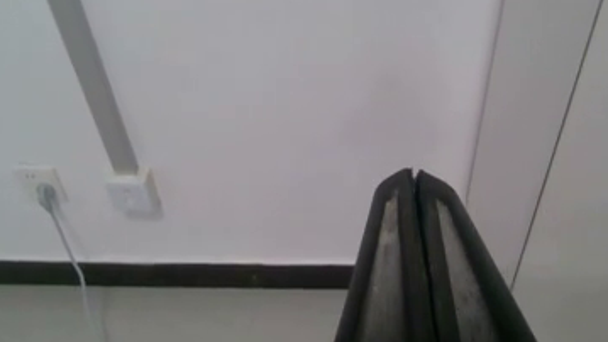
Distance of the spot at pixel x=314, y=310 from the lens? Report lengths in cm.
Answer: ~102.5cm
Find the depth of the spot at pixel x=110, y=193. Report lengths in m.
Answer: ~0.913m
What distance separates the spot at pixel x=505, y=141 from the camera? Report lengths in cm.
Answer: ~64.6cm
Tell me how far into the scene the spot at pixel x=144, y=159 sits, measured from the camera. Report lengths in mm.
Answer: ~890mm
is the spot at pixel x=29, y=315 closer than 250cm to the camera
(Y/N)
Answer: Y
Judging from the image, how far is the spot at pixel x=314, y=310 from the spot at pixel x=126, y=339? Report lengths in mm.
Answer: ~338mm
